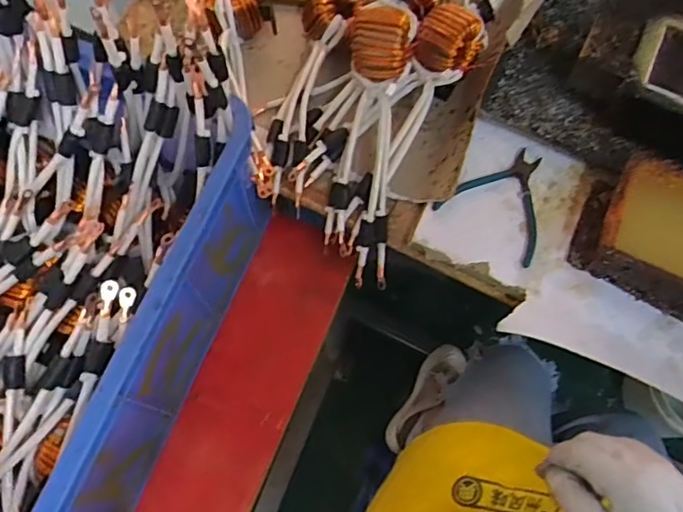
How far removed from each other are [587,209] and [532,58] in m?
0.223

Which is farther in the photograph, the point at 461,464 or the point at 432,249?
the point at 432,249

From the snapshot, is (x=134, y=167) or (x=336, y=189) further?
(x=336, y=189)

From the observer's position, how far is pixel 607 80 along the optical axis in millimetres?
647

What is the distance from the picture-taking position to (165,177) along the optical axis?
65.6 centimetres

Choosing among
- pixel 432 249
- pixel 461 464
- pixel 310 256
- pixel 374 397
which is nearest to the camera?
pixel 461 464

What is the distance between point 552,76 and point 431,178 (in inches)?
8.42

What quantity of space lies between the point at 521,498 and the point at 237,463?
30.9 cm

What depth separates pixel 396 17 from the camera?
2.019 feet

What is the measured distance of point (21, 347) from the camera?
541mm

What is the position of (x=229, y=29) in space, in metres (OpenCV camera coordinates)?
(-0.143, -0.291, 0.724)

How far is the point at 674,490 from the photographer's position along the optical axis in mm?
362

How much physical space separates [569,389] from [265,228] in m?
1.147

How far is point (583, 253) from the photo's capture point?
0.618m

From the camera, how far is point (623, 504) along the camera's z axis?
36.3 cm

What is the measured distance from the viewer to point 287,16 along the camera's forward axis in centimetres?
77.1

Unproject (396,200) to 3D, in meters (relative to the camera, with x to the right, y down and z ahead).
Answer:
(0.070, -0.069, 0.684)

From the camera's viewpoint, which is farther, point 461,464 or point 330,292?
point 330,292

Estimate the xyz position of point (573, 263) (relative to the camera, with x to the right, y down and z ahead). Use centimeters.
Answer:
(27.1, 0.9, 62.1)

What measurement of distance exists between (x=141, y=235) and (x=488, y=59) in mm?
463

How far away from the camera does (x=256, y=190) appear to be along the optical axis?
2.169 feet

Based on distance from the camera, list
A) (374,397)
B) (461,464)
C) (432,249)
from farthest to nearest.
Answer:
(374,397) > (432,249) > (461,464)

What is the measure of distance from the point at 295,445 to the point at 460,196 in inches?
26.90
